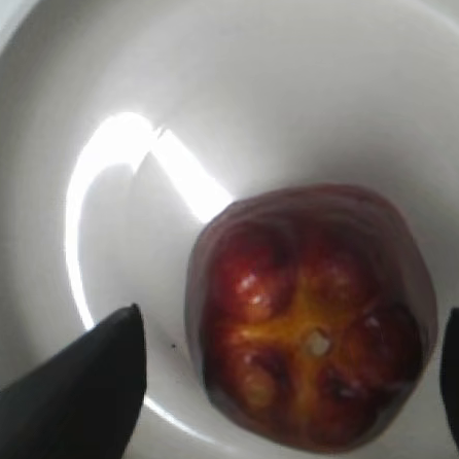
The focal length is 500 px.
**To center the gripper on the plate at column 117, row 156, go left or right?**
Left

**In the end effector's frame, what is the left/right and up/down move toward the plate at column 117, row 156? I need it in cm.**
Left: 5.8 cm and up: 2.8 cm

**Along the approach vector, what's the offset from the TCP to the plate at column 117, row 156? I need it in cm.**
Roughly 6.7 cm

